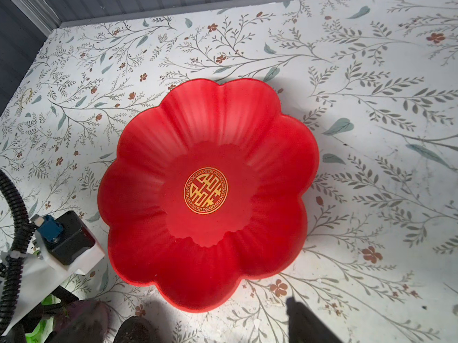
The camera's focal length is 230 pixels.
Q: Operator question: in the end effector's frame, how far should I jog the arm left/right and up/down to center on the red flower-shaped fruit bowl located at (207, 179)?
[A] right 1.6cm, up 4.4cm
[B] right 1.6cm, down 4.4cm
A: [B] right 1.6cm, down 4.4cm
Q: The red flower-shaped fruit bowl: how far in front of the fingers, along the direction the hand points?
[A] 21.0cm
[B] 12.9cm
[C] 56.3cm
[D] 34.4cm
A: [A] 21.0cm
